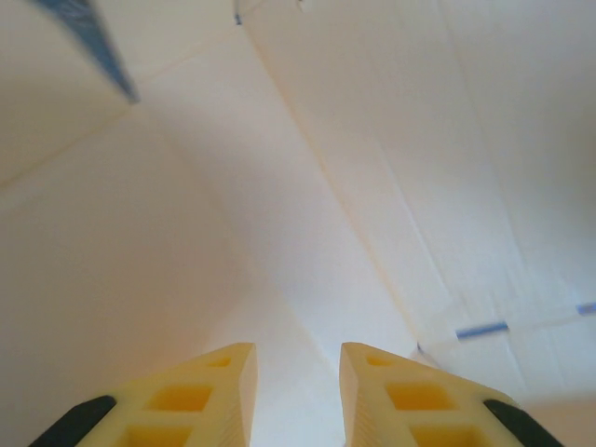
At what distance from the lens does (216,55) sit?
109mm

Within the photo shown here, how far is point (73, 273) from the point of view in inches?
3.24

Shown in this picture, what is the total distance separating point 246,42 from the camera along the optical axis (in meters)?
0.115

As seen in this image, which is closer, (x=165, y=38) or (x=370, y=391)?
(x=370, y=391)

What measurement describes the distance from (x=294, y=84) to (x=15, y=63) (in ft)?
0.245

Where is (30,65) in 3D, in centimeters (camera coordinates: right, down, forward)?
(-5.6, -3.4, 7.7)

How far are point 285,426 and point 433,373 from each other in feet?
0.250

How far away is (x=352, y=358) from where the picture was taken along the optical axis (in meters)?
0.080

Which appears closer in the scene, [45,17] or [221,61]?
[45,17]

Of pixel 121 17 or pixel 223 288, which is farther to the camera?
pixel 223 288

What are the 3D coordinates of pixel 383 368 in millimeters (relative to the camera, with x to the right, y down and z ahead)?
(19, 30, 75)

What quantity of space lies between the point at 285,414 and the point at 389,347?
5.2 centimetres

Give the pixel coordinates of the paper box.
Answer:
[307, 206]

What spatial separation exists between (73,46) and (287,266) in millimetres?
86

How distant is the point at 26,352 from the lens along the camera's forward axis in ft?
0.249

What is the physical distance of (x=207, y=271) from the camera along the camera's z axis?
0.107m

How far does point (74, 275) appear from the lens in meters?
0.082

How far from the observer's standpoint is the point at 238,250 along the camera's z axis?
11.4 cm
